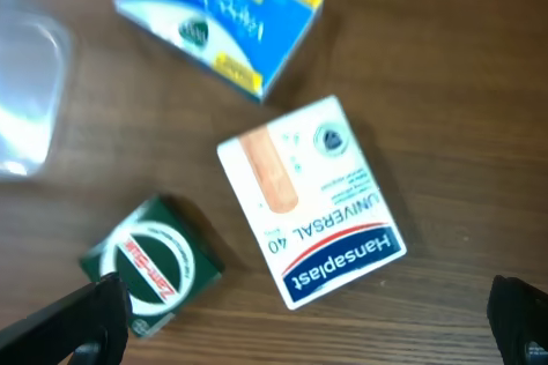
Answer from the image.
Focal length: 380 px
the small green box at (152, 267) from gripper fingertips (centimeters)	17
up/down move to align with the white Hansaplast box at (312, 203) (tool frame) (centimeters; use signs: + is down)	5
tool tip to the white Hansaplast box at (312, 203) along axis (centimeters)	12
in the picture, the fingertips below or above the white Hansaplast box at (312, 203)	below
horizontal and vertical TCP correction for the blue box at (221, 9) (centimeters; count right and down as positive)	[-7, -6]
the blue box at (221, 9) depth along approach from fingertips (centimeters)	19
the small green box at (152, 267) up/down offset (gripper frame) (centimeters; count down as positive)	9
